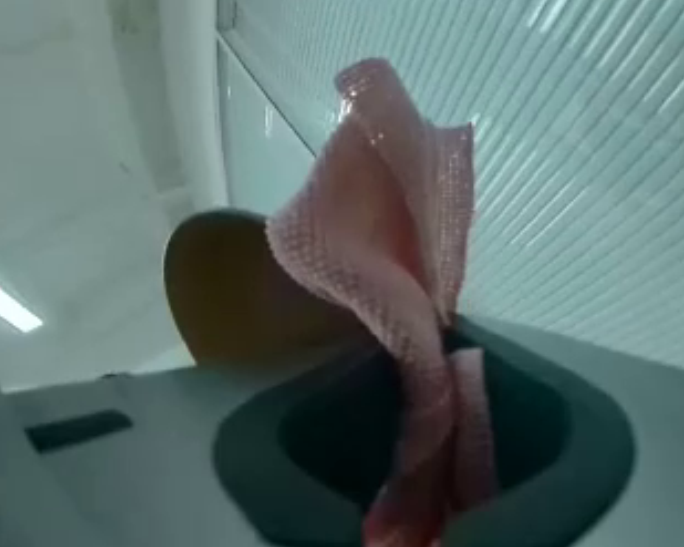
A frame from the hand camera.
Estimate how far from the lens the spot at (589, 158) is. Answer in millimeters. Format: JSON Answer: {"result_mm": 315}
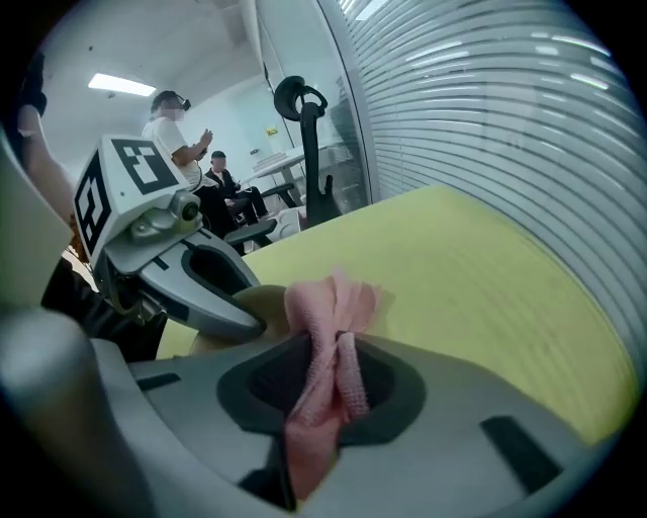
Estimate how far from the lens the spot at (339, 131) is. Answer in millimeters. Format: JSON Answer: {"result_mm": 581}
